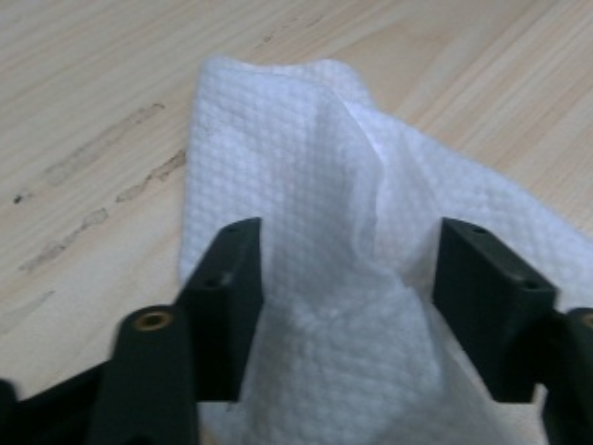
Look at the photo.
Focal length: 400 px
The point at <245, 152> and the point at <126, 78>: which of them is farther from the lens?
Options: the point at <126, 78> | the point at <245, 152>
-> the point at <126, 78>
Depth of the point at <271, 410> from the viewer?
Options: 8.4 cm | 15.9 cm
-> 8.4 cm
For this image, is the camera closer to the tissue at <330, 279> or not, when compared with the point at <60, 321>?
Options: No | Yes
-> Yes
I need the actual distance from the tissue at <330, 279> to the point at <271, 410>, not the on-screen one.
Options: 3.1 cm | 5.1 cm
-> 3.1 cm
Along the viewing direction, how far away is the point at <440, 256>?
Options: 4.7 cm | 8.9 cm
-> 8.9 cm
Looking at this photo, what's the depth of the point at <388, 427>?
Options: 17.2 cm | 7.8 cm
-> 7.8 cm
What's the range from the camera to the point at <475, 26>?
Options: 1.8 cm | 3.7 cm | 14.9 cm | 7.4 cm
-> 14.9 cm
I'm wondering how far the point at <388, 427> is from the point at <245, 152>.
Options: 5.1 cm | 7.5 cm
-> 7.5 cm
